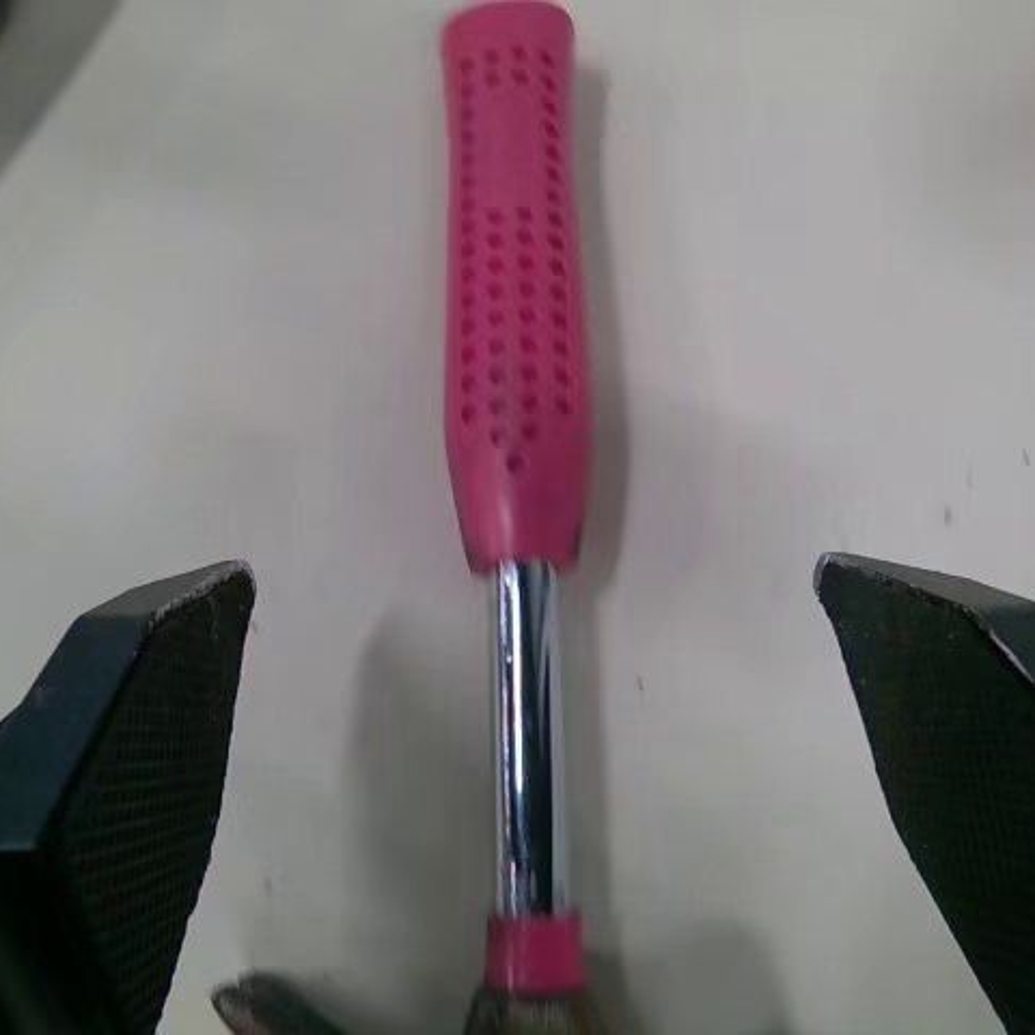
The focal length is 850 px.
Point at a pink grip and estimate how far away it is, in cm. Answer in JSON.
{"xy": [516, 307], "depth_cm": 11.2}
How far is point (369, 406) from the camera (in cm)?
12.7
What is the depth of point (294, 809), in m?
0.11
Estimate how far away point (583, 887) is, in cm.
10.3
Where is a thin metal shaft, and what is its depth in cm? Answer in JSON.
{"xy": [531, 781], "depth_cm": 9.6}
